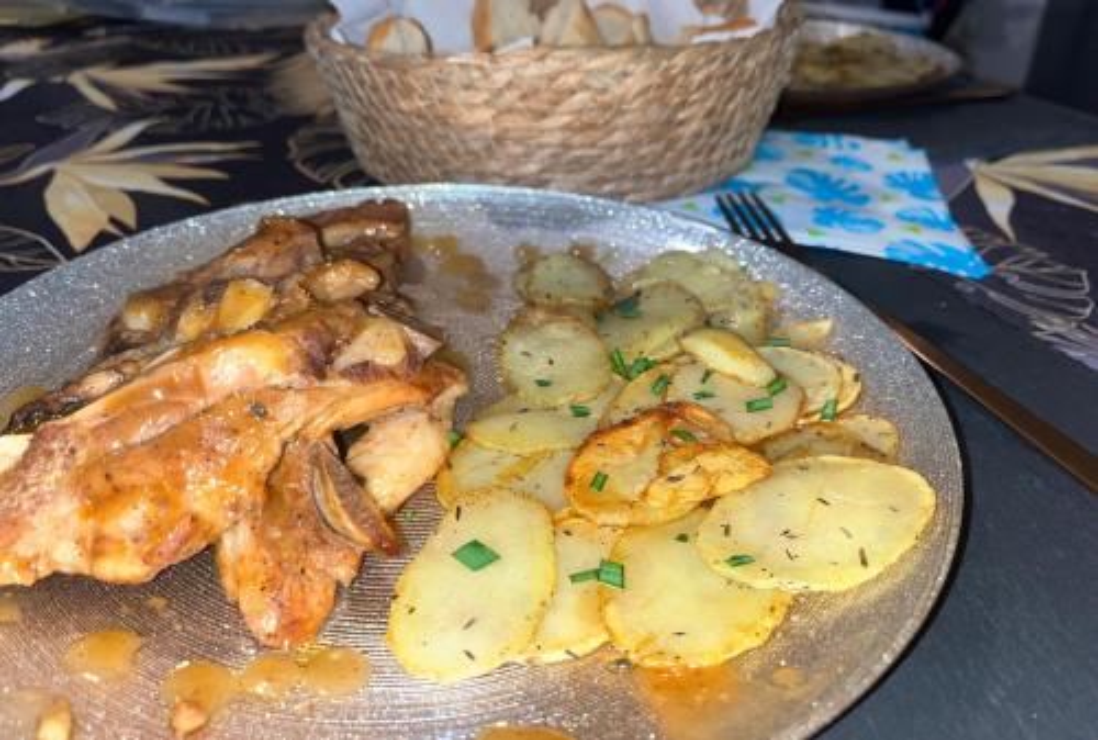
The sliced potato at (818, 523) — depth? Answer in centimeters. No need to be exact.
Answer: 40 cm
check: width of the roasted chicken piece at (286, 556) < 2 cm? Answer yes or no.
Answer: no
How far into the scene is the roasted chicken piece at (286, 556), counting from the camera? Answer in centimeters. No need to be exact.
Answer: 39 cm
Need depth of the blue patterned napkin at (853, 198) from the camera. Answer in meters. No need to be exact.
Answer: 0.64 m
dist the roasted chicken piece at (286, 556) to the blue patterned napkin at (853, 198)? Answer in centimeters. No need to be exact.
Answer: 33 cm
